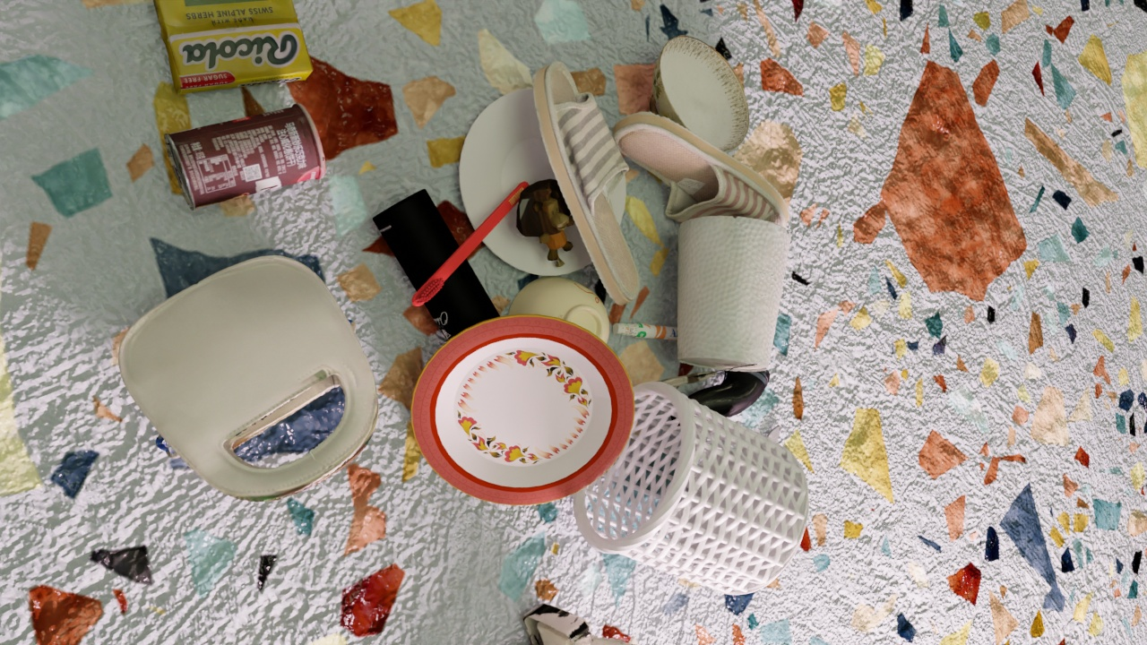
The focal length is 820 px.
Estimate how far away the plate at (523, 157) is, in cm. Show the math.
Edges: (464, 141), (591, 262)
True span across the line of sight ≈ 19.8 cm
Apparent span = sqrt((591 - 464)^2 + (262 - 141)^2) = 175 px
Depth = focal length * true span / apparent span = 820 * 19.8 / 175 = 92.8 cm
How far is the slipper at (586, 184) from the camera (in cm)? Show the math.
Edges: (543, 68), (638, 293)
True span across the line of sight ≈ 26.6 cm
Apparent span = sqrt((638 - 543)^2 + (293 - 68)^2) = 244 px
Depth = focal length * true span / apparent span = 820 * 26.6 / 244 = 89.4 cm
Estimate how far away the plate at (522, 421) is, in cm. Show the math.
Edges: (411, 410), (634, 410)
True span across the line of sight ≈ 23.1 cm
Apparent span = 634 - 411 = 223 px
Depth = focal length * true span / apparent span = 820 * 23.1 / 223 = 84.9 cm
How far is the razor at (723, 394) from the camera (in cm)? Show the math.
Edges: (688, 393), (762, 394)
True span across the line of sight ≈ 9.1 cm
Apparent span = sqrt((762 - 688)^2 + (394 - 393)^2) = 74 px
Depth = focal length * true span / apparent span = 820 * 9.1 / 74 = 100.8 cm
